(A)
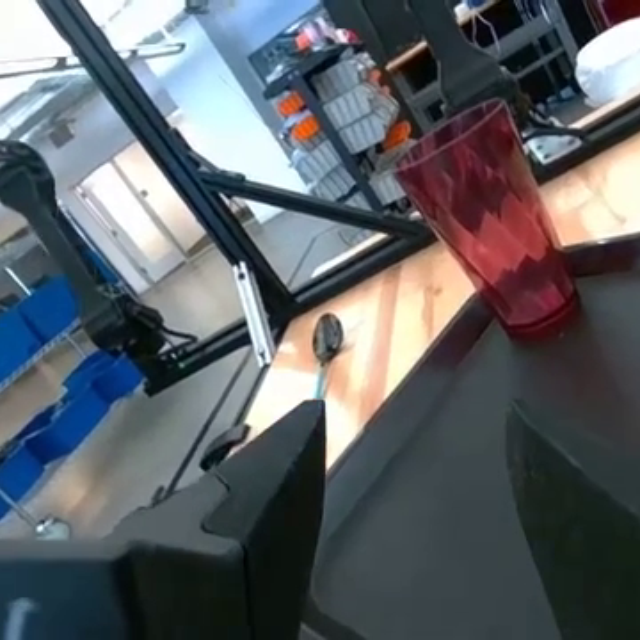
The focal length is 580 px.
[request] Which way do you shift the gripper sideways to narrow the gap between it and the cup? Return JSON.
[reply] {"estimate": "right"}
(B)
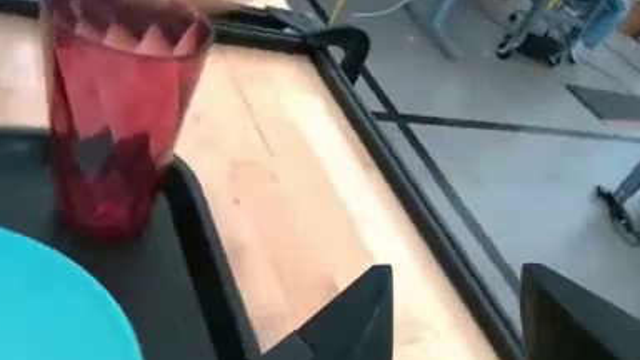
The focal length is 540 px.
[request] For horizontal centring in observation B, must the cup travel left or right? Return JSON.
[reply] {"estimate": "right"}
